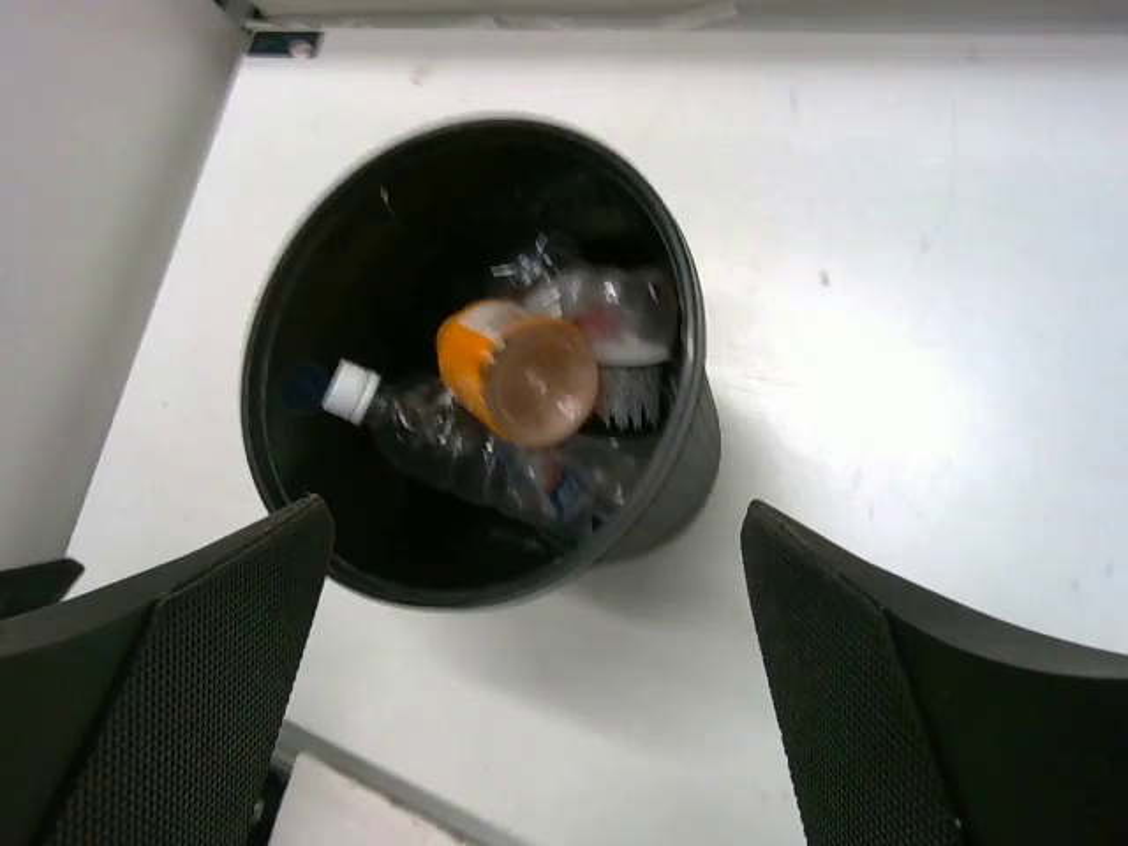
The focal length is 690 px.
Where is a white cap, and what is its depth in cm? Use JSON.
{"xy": [355, 383], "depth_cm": 38.7}
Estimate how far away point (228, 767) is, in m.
0.104
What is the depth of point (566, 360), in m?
0.336
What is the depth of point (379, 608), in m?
0.611
